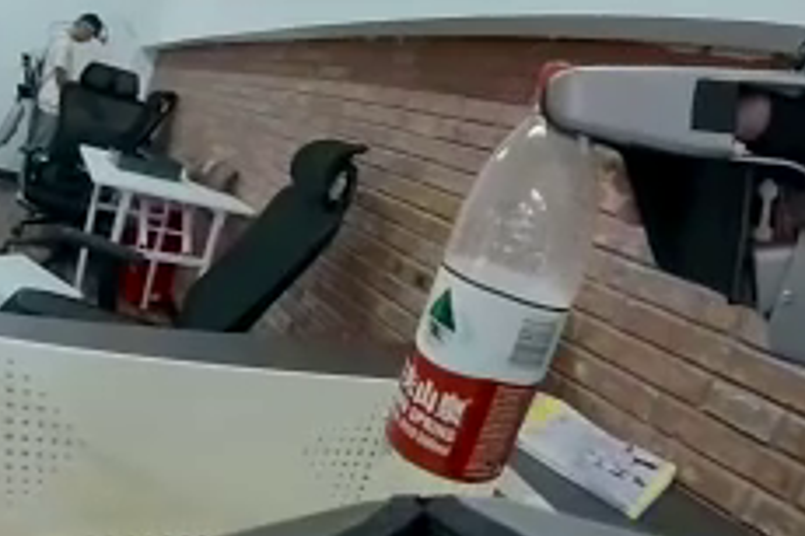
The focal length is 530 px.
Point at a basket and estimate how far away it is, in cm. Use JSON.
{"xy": [40, 471], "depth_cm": 30.7}
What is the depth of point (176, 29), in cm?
315.0
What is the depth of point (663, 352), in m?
0.799
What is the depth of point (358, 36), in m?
1.619
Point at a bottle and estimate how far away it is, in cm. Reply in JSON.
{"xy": [484, 313], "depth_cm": 22.6}
